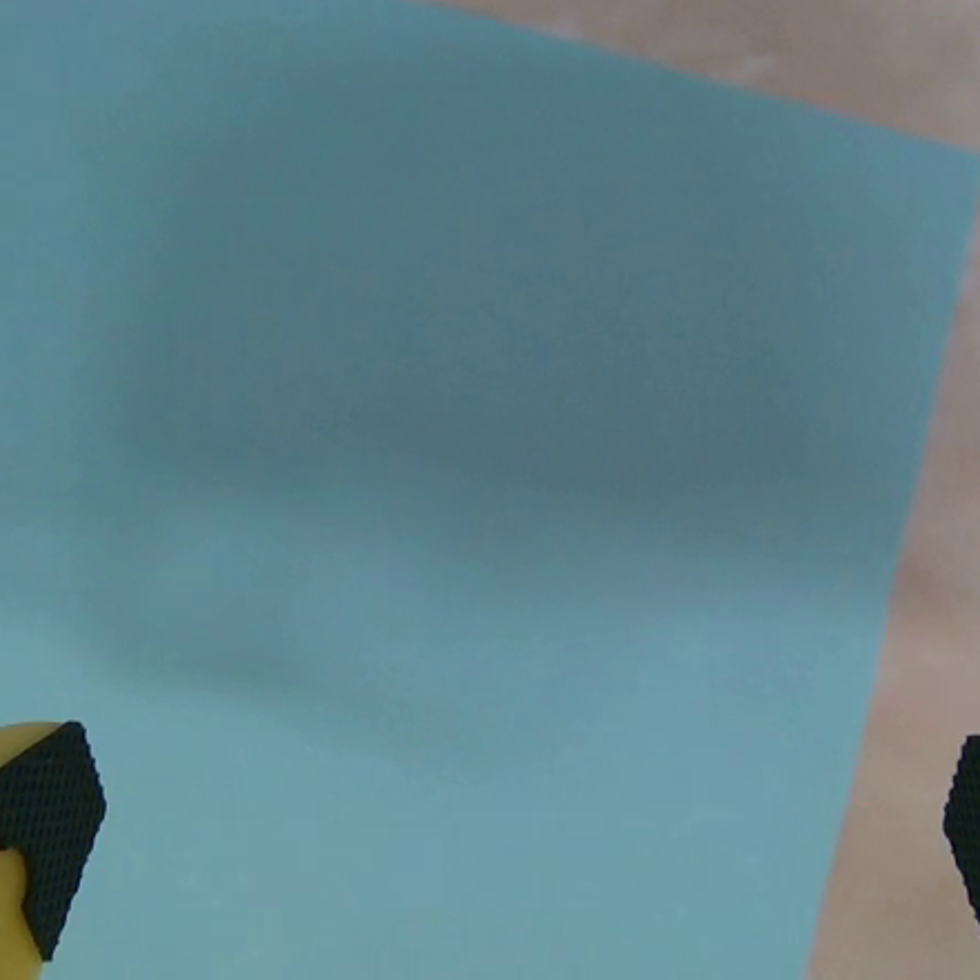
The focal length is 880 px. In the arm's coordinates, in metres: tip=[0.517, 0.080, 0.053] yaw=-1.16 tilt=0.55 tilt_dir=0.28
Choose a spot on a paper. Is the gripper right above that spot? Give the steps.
Paper: at (376, 403)
Going straight down, the gripper lands at: (503, 708)
Offset right in the image ≈ -0.020 m
Offset up in the image ≈ 0.045 m
Image right, in the arm's axes = (cos(yaw), sin(yaw)) = (cos(-1.16), sin(-1.16)) = (0.399, -0.917)
Image up, in the arm's axes = (-sin(yaw), cos(yaw)) = (0.917, 0.399)
Move = offset right × image right + offset up × image up = -0.020 × (0.399, -0.917) + 0.045 × (0.917, 0.399) = (0.033, 0.036) m
Goal = tip + move = (0.517, 0.080) + (0.033, 0.036) = (0.550, 0.116) m
Length of the move = √(0.033² + 0.036²) = 0.049 m
Lined up (within 0.02 m)? 0.049 ≥ 0.02, so no
